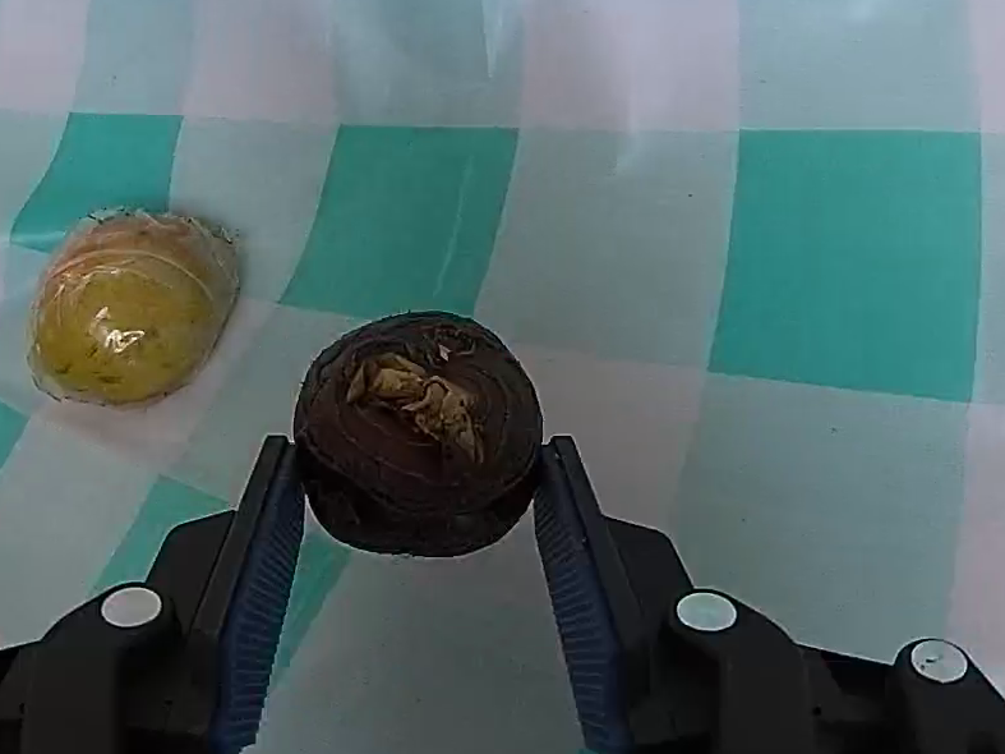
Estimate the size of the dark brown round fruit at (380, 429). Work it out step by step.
Actual size ≈ 3.8 cm
Edge pixels: (294, 422), (540, 444)
Apparent size = sqrt((540 - 294)^2 + (444 - 422)^2) = 247 px
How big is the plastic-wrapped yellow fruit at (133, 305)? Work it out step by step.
Actual size ≈ 5.2 cm
Edge pixels: (117, 408), (148, 212)
Apparent size = sqrt((148 - 117)^2 + (408 - 212)^2) = 198 px
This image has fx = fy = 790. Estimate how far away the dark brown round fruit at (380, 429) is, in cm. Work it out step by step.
Distance from the camera = focal length * actual size / apparent size = 790 * 3.8 / 247 = 12.2 cm
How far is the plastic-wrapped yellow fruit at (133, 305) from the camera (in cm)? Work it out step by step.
Distance from the camera = focal length * actual size / apparent size = 790 * 5.2 / 198 = 20.7 cm
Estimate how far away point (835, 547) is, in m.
0.122
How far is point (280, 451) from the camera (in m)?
0.115
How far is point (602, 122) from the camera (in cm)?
18.9
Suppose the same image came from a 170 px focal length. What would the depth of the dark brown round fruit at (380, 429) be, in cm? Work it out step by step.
Distance from the camera = focal length * actual size / apparent size = 170 * 3.8 / 247 = 2.6 cm
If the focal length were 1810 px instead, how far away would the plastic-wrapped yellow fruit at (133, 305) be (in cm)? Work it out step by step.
Distance from the camera = focal length * actual size / apparent size = 1810 * 5.2 / 198 = 47.5 cm
